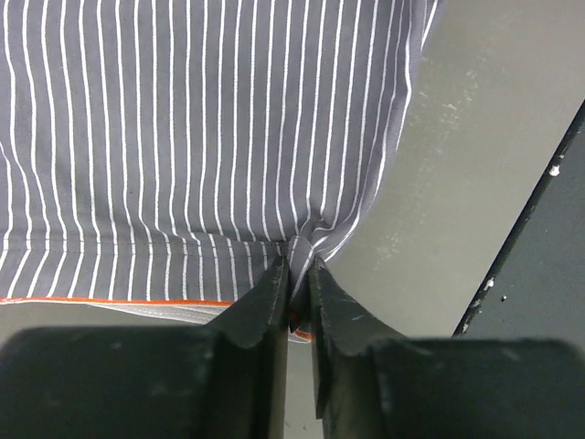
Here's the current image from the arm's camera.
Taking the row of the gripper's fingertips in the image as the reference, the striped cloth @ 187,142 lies above it.
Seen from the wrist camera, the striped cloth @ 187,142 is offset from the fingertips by 0.046 m to the left.
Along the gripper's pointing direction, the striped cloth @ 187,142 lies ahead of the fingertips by 0.035 m.
